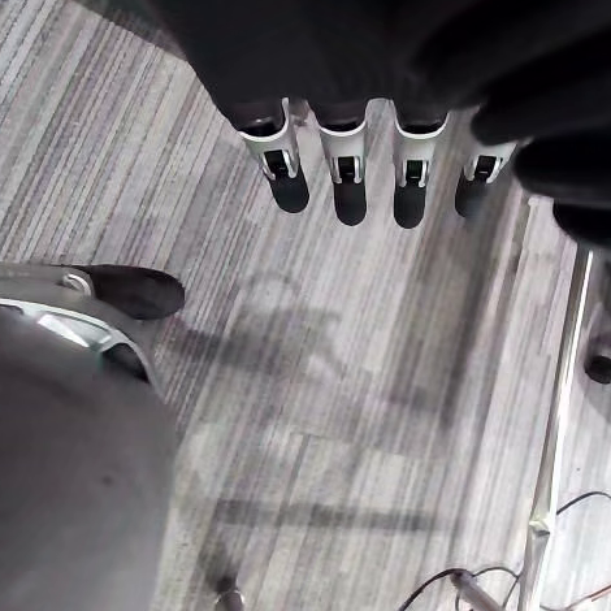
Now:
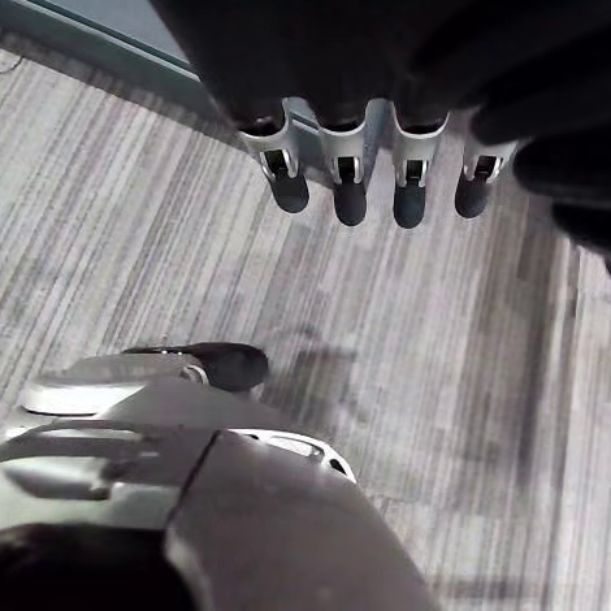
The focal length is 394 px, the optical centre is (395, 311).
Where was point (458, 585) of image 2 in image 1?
[372, 517]
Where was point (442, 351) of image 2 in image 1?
[377, 296]
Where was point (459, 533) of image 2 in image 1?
[378, 470]
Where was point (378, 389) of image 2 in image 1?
[307, 329]
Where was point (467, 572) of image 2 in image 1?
[382, 506]
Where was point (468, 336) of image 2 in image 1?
[406, 283]
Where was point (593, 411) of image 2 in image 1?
[522, 365]
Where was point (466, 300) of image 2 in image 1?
[407, 246]
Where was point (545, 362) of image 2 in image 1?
[481, 314]
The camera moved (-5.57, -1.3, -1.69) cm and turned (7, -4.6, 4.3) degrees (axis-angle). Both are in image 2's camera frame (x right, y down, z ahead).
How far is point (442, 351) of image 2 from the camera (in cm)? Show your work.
Same point in image 1: (377, 296)
Lens distortion: small
Corrected for the turn = (377, 296) rotated by (-7, 4.6, -4.3) degrees = (409, 344)
Disparity in x = 409 − 442 = -33 px
Pixels from centre = 409 − 395 = 14 px
Depth = (focal length × move right − pixels from centre × move ahead) ÷ disparity = (394 × (-5.57) − 14 × (-1.69)) ÷ (-33) = (-2194.58 − (-23.66)) ÷ (-33) = -2170.92 ÷ (-33) = 65.8 cm
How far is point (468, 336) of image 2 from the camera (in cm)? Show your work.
Same point in image 1: (406, 283)
Lens distortion: small
Corrected for the turn = (406, 283) rotated by (-7, 4.6, -4.3) degrees = (437, 329)
Disparity in x = 437 − 468 = -31 px
Pixels from centre = 437 − 395 = 42 px
Depth = (focal length × move right − pixels from centre × move ahead) ÷ disparity = (394 × (-5.57) − 42 × (-1.69)) ÷ (-31) = (-2194.58 − (-70.98)) ÷ (-31) = -2123.6 ÷ (-31) = 68.5 cm
